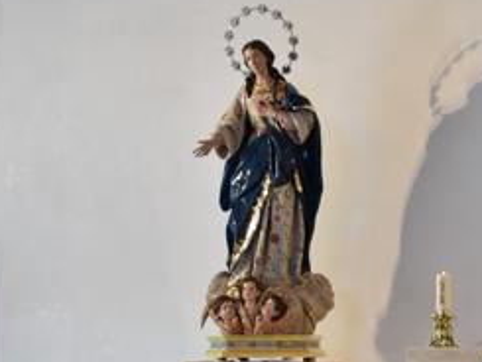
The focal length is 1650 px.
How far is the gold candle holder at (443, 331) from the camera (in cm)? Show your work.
Edges: (443, 311), (443, 348)
True size ≈ 25.6 cm
Size in pixels = 348 - 311 = 37 px
Depth = focal length * true size / size in pixels = 1650 * 25.6 / 37 = 1141.6 cm
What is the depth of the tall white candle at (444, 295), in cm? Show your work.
Edges: (444, 271), (444, 312)
True size ≈ 28.6 cm
Size in pixels = 312 - 271 = 41 px
Depth = focal length * true size / size in pixels = 1650 * 28.6 / 41 = 1151.0 cm
